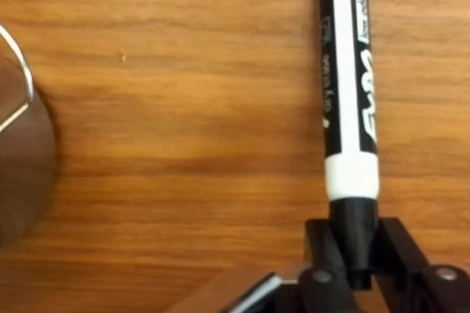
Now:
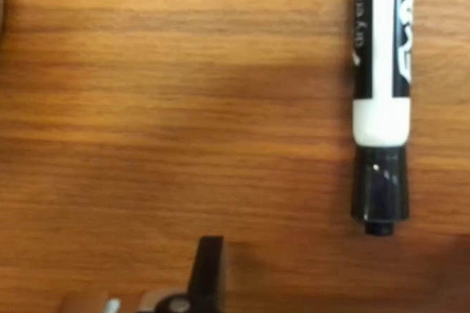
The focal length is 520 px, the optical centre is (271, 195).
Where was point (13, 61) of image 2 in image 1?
[62, 199]
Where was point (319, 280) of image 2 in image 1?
out of view
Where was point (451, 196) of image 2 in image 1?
hidden
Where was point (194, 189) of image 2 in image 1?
hidden
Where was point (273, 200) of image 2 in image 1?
hidden
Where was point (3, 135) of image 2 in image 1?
[53, 258]
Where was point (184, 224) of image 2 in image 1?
out of view
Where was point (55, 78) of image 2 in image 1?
[96, 212]
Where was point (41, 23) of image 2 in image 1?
[84, 168]
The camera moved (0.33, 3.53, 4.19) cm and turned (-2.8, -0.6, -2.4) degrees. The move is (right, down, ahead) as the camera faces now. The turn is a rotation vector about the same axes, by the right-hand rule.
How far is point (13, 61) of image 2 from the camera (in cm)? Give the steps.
In image 1: (62, 199)
Lens distortion: small
Corrected for the turn = (62, 199) rotated by (2.8, 0.6, 2.4) degrees = (69, 165)
Parallax in y = 165 - 61 = 104 px
Pixels from centre = 165 - 195 = -30 px
Depth = (focal length * move down - pixels from centre * move ahead) / parallax = (520 * 3.53 - (-30) * 4.19) / 104 = (1835.6 - (-125.7)) / 104 = 1961.3 / 104 = 18.9 cm
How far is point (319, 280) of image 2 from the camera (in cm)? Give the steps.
In image 1: out of view, so can't triangulate
Estimated depth: about 19.0 cm
